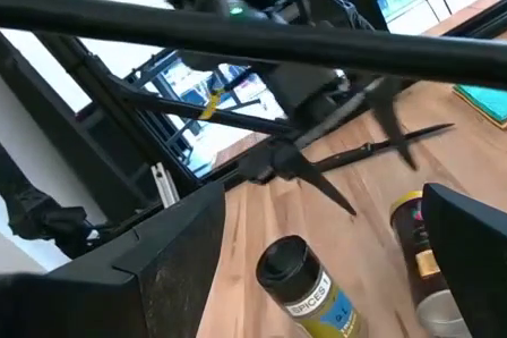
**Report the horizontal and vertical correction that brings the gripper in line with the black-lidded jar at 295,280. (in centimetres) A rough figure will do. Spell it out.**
Left: one centimetre, down: twelve centimetres

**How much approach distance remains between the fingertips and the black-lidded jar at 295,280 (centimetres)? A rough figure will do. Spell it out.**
Ten centimetres

